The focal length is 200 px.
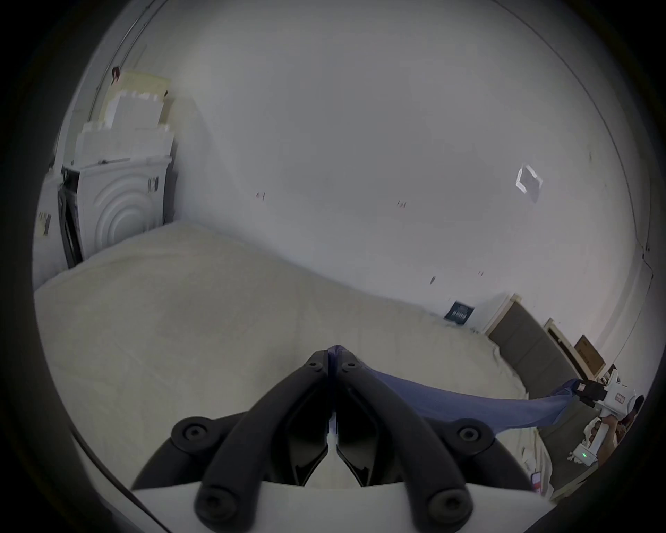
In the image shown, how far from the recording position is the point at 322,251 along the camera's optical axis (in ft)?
3.160

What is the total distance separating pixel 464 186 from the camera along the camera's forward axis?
750mm

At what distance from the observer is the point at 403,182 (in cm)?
79.2

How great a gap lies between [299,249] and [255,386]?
2.302ft

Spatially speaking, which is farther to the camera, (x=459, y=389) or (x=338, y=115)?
(x=338, y=115)

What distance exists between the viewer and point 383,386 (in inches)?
2.83

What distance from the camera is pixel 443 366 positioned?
61.7 cm

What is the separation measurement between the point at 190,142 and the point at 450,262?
159.4cm

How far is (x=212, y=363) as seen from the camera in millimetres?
363

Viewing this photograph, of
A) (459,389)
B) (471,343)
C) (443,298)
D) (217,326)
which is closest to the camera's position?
(217,326)

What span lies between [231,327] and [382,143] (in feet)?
2.951

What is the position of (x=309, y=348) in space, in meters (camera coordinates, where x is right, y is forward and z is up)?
(-0.068, 0.527, -0.231)

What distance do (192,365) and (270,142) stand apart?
3.031ft

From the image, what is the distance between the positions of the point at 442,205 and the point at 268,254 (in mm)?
874

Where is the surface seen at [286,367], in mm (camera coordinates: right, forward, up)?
(-118, 442, -250)

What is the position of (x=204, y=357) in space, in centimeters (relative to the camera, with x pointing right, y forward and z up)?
(-30.3, 36.4, -21.3)

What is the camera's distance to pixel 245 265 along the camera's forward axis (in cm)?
76.1

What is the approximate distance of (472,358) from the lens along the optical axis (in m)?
0.710

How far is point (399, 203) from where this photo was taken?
2.722 feet

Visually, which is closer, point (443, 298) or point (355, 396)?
point (355, 396)

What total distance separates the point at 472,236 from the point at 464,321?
0.550 metres

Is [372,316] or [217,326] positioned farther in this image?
[372,316]

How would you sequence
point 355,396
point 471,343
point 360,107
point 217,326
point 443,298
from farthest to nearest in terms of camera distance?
point 443,298 > point 471,343 > point 360,107 > point 217,326 > point 355,396
